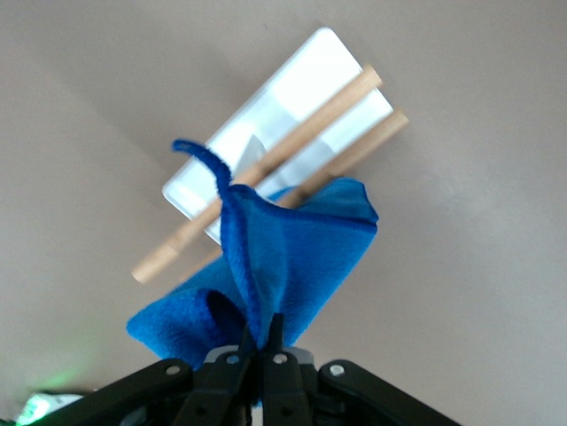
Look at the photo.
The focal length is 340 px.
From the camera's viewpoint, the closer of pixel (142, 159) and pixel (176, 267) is pixel (142, 159).
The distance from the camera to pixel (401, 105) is 34.0 centimetres.
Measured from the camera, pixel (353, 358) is 50.7 centimetres away.
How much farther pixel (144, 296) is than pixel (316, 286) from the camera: 24.0 centimetres.
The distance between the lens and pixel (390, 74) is 32.7 centimetres.
